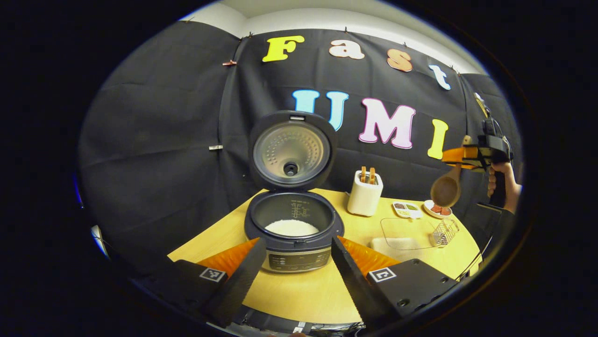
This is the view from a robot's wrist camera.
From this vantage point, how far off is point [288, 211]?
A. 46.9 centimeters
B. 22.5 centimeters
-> A
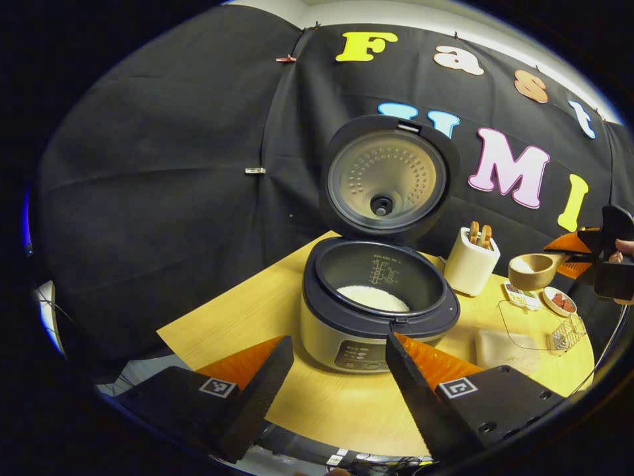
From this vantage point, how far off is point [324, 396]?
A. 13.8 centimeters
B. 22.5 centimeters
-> B
